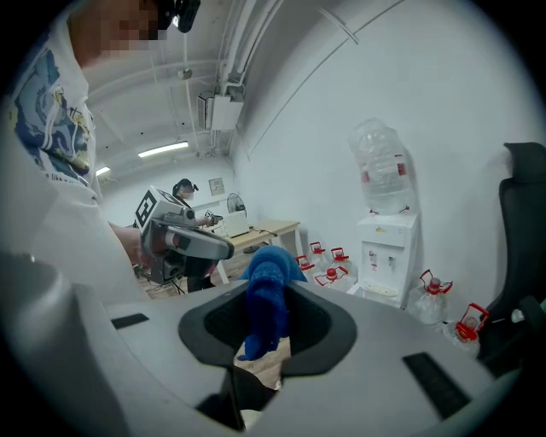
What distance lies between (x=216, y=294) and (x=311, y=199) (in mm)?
1380

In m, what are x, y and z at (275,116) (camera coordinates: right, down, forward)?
(0.024, -1.353, 1.491)

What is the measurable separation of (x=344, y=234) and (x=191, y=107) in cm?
303.0

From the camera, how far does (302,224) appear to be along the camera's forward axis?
160.3cm

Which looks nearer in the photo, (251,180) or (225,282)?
(225,282)

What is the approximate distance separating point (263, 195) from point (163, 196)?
2.331 meters

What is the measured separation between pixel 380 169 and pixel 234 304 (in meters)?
0.759

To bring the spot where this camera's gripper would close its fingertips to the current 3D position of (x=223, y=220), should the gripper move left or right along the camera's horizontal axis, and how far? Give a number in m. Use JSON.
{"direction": "left", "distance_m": 0.538}

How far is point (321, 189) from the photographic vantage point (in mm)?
1207

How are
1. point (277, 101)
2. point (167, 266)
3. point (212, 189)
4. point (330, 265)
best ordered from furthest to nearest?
point (212, 189), point (277, 101), point (330, 265), point (167, 266)

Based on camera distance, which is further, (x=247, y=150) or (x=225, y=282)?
(x=247, y=150)

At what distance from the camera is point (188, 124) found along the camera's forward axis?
2381mm

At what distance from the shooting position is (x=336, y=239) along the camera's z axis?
1163 mm

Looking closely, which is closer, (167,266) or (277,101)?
(167,266)

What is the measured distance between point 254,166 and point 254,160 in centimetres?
13.8

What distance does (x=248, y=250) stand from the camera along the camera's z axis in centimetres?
290.3

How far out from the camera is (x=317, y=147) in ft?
3.578

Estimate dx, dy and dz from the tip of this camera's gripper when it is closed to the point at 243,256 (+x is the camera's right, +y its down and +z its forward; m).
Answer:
(-0.642, 0.831, 2.583)

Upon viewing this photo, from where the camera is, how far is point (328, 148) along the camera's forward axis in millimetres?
991

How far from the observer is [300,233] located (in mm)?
1678

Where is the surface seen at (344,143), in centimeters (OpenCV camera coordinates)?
(55.6, -56.6, 85.6)

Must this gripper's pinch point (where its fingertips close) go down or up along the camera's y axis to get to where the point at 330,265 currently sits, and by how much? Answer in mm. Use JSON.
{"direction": "down", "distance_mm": 368}

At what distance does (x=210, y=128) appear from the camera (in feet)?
8.132

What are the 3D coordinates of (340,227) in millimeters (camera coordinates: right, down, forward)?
(615, 105, 1091)

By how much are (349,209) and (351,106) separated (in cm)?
81.0

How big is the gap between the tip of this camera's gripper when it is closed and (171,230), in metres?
0.139

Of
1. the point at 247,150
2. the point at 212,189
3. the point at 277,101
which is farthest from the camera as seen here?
the point at 212,189
